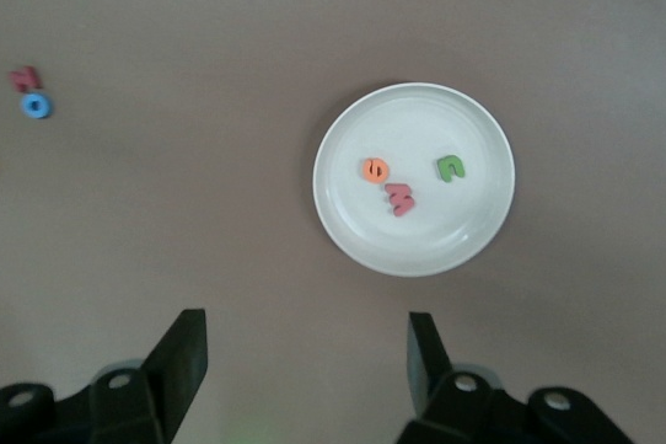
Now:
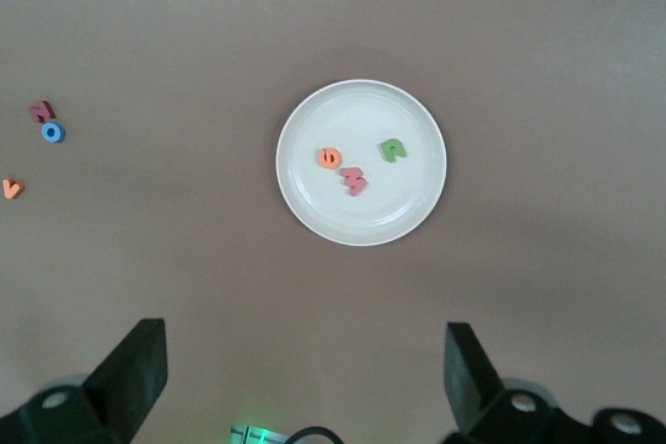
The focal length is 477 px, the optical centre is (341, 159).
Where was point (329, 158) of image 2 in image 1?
[376, 170]
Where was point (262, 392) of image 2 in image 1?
[262, 423]
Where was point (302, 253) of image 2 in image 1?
[328, 275]
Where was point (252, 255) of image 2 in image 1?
[269, 272]
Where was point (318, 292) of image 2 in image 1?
[341, 319]
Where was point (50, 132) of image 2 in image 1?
[34, 105]
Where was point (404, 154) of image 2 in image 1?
[463, 174]
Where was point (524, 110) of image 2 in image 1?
[606, 137]
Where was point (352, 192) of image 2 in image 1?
[396, 212]
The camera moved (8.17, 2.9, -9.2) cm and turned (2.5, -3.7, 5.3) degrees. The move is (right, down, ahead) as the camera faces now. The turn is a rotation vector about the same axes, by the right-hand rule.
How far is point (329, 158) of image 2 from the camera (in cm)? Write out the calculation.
In image 1: (376, 170)
Lens distortion: small
Without the rotation = (376, 170) rotated by (-2.5, 3.7, -5.3) degrees = (409, 186)
Shift in x = 409 − 329 = 80 px
Pixels from centre = 409 − 341 = 68 px
Depth = (focal length × move right − pixels from centre × move ahead) / shift = (477 × 8.17 − 68 × (-9.2)) / 80 = (3897.09 − (-625.6)) / 80 = 4522.69 / 80 = 56.5 cm
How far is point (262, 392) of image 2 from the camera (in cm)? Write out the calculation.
In image 1: (262, 423)
Lens distortion: small
Without the rotation = (262, 423) rotated by (-2.5, 3.7, -5.3) degrees = (318, 454)
Shift in y = 454 − 392 = 62 px
Pixels from centre = 454 − 159 = 295 px
Depth = (focal length × move down − pixels from centre × move ahead) / shift = (477 × 2.9 − 295 × (-9.2)) / 62 = (1383.3 − (-2714)) / 62 = 4097.3 / 62 = 66.1 cm
